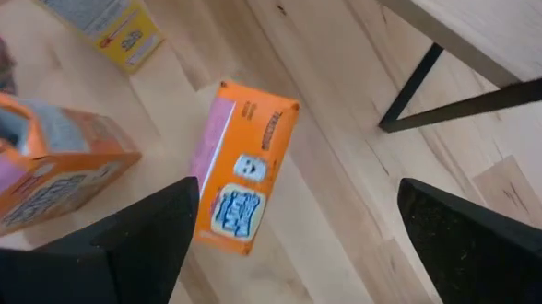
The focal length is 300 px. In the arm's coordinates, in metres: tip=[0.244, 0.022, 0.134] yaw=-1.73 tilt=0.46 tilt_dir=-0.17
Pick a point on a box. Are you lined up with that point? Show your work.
Box: at (240, 177)
Going straight down, the gripper lands at: (284, 179)
Error right in the picture ~ -0.026 m
Error up in the picture ~ 0.004 m
Picture right, in the arm's axes = (cos(yaw), sin(yaw)) = (cos(-1.73), sin(-1.73)) = (-0.159, -0.987)
Picture up, in the arm's axes = (-sin(yaw), cos(yaw)) = (0.987, -0.159)
Move = error right * picture right + error up * picture up = -0.026 * (-0.159, -0.987) + 0.004 * (0.987, -0.159) = (0.008, 0.025) m
Goal = tip + move = (0.244, 0.022) + (0.008, 0.025) = (0.252, 0.047) m
Distance to move = sqrt(0.008**2 + 0.025**2) = 0.026 m
Lined up (within 0.02 m)? 0.026 >= 0.02, so no
